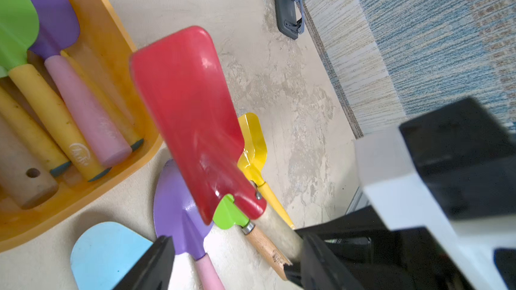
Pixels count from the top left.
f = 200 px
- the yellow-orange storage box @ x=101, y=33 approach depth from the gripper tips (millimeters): 152
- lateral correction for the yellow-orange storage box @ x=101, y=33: left
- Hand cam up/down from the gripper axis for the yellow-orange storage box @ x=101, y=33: up
